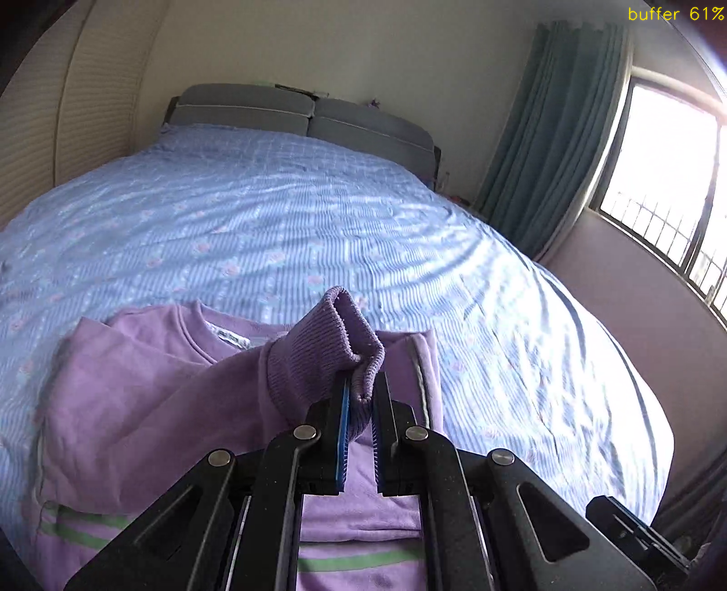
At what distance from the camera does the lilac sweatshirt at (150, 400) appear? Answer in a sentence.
Judging by eye, the lilac sweatshirt at (150, 400) is 139 millimetres from the camera.
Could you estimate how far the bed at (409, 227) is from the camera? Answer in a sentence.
In this image, the depth of the bed at (409, 227) is roughly 641 millimetres.
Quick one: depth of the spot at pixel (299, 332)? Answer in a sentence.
The spot at pixel (299, 332) sits 121 millimetres from the camera.
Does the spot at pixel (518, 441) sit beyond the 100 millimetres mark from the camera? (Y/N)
Y
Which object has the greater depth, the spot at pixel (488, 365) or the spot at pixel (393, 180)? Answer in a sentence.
Between the spot at pixel (488, 365) and the spot at pixel (393, 180), the object deeper in the scene is the spot at pixel (393, 180).
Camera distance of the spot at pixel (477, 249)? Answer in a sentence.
From the viewpoint of this photo, the spot at pixel (477, 249) is 701 millimetres away.
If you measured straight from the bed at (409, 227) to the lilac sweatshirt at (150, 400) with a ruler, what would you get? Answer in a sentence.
Going straight from the bed at (409, 227) to the lilac sweatshirt at (150, 400) covers 618 millimetres.
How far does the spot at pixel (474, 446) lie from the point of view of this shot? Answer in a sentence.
The spot at pixel (474, 446) has a depth from the camera of 216 millimetres.
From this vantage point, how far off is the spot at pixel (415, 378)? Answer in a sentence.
The distance from the camera to the spot at pixel (415, 378) is 213 millimetres.
